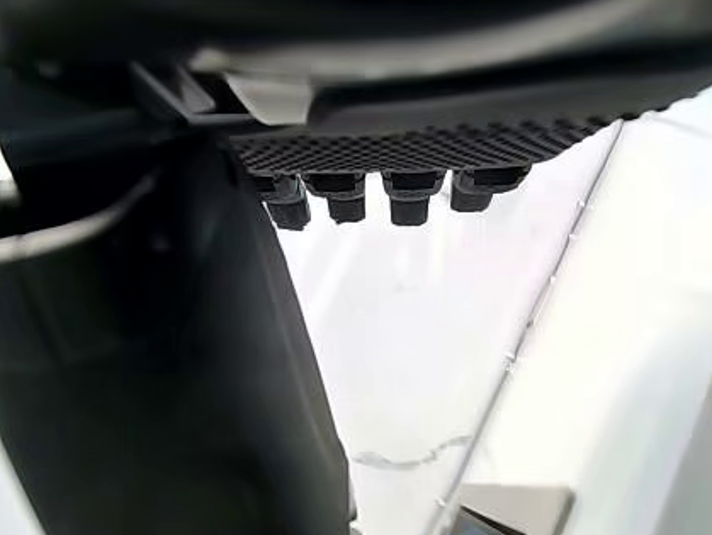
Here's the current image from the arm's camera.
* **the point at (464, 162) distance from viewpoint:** 0.086 m
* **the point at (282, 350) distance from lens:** 0.060 m
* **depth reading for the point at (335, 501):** 0.071 m
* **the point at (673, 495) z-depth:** 0.132 m
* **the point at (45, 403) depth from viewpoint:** 0.048 m
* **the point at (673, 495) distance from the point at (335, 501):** 0.112 m
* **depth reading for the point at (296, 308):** 0.071 m
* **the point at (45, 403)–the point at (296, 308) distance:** 0.032 m
